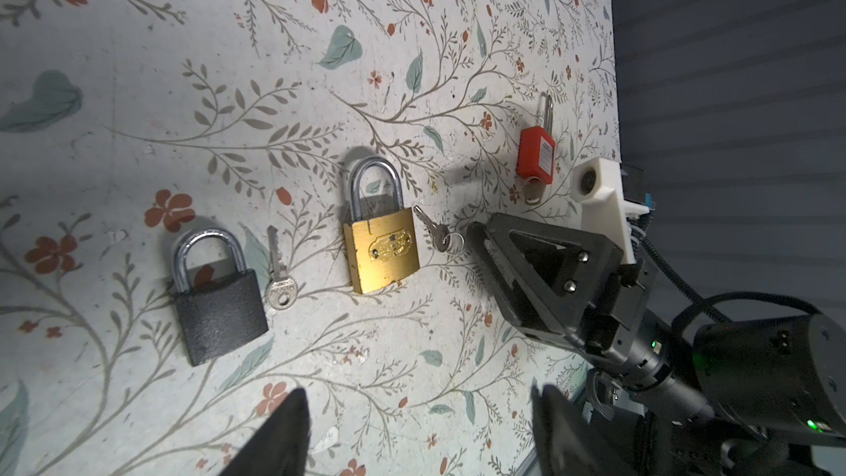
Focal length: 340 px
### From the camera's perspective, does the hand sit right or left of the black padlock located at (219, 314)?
right

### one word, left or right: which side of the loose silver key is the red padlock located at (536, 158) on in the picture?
right

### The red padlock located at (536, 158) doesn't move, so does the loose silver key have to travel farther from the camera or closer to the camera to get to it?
farther

